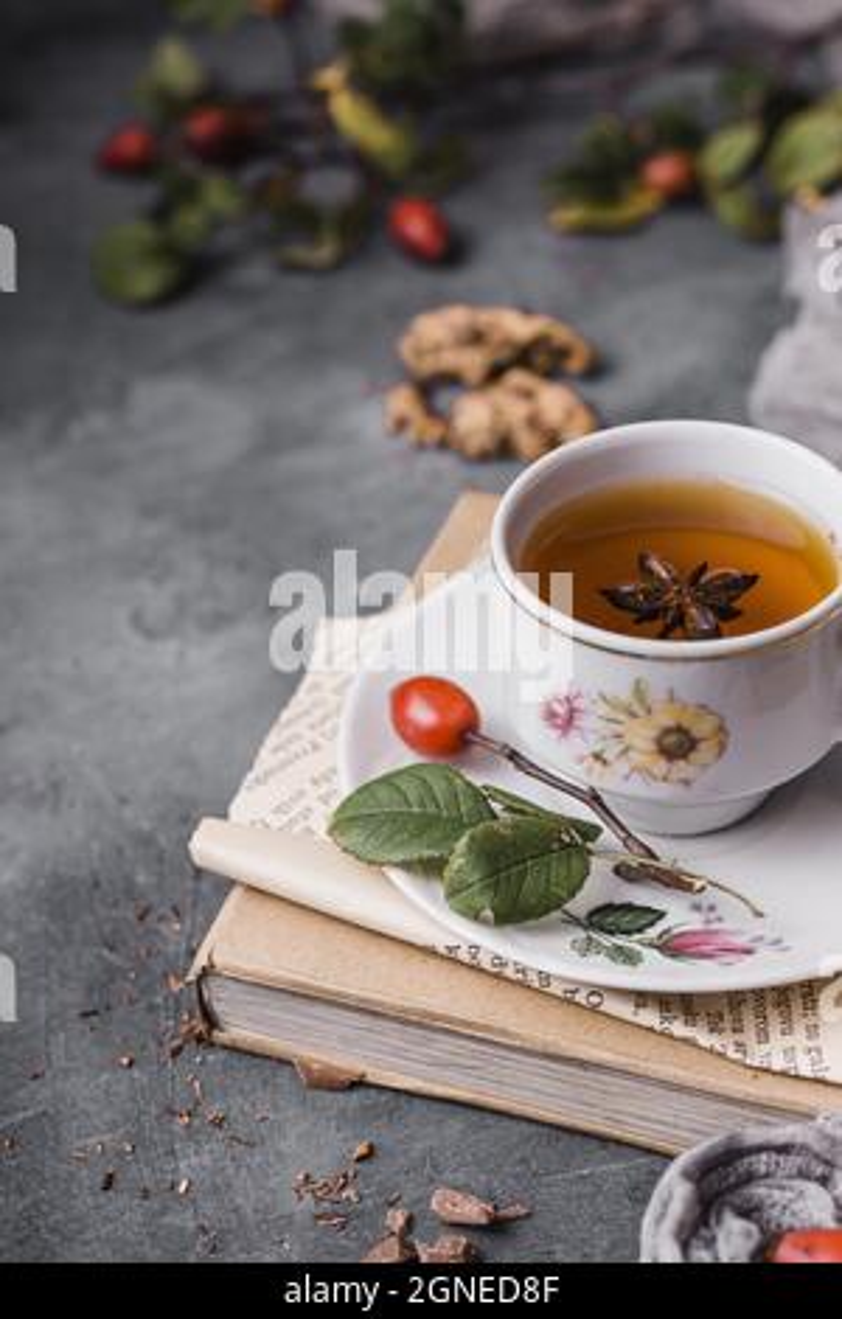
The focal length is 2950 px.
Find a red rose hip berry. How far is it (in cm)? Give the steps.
Location: (433, 717)
Opposite edges: (391, 697), (475, 731)
Size in the image = √((475 - 391)² + (731 - 697)²) = 91 px
Actual size ≈ 2.0 cm
Distance from the camera = focal length × actual size / size in the image = 2950 × 2.0 / 91 = 64.8 cm
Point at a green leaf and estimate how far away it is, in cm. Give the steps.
Location: (408, 815)
Opposite edges: (329, 832), (484, 798)
Size in the image = √((484 - 329)² + (832 - 798)²) = 159 px
Actual size ≈ 3.3 cm
Distance from the camera = focal length × actual size / size in the image = 2950 × 3.3 / 159 = 61.2 cm
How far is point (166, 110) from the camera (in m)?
1.04
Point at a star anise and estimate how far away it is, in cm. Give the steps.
Location: (683, 596)
Opposite edges: (602, 593), (745, 593)
Size in the image = 745 - 602 = 143 px
Actual size ≈ 3.0 cm
Distance from the camera = focal length × actual size / size in the image = 2950 × 3.0 / 143 = 61.9 cm
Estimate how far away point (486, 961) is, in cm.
61.6
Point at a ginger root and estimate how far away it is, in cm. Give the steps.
Location: (492, 383)
Opposite edges: (397, 385), (590, 408)
Size in the image = √((590 - 397)² + (408 - 385)²) = 194 px
Actual size ≈ 5.9 cm
Distance from the camera = focal length × actual size / size in the image = 2950 × 5.9 / 194 = 89.7 cm
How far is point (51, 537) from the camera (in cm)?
84.4
